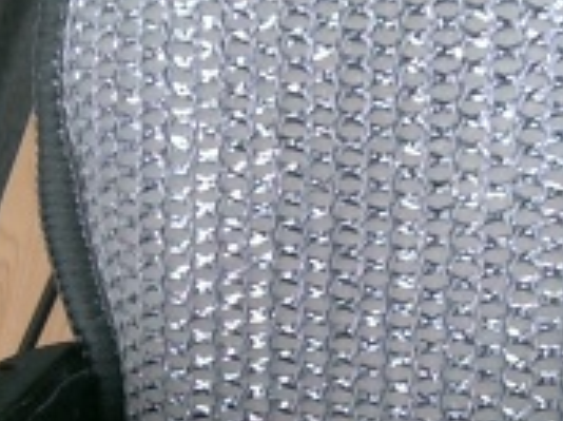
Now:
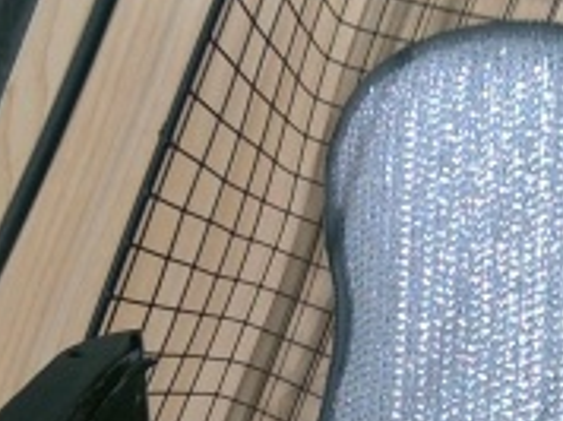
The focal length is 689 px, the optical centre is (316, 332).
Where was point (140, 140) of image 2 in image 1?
hidden
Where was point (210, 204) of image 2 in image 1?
hidden
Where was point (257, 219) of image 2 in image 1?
hidden
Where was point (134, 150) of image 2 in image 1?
hidden
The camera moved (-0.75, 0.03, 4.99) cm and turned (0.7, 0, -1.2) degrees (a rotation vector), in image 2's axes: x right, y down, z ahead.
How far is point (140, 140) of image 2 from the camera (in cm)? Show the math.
Same point in image 1: hidden, so can't triangulate
Estimated depth ≈ 26.5 cm
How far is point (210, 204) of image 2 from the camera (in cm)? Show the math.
Same point in image 1: hidden, so can't triangulate
Estimated depth ≈ 25.0 cm
